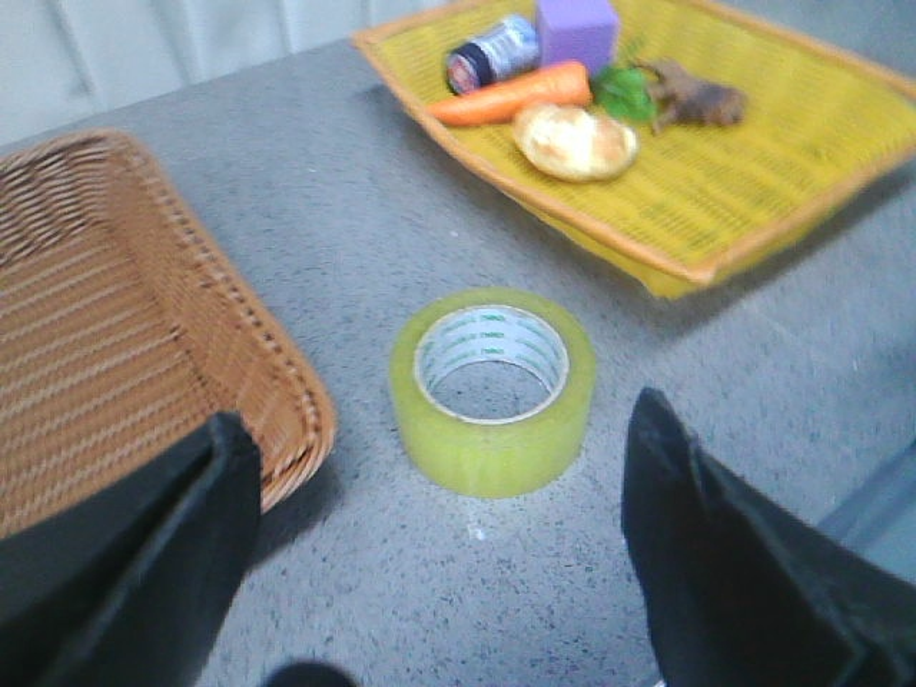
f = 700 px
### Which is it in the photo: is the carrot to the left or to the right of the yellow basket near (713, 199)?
Left.

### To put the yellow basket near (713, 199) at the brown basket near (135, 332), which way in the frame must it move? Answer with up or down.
Down.

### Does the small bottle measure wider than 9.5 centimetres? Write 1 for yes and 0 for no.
0

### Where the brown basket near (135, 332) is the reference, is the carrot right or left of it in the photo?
Right.

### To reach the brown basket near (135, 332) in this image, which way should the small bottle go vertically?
Down.

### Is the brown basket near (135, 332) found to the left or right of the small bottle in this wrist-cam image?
Left.

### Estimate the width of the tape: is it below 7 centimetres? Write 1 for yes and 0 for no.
0

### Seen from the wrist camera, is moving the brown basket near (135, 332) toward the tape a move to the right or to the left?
Right.

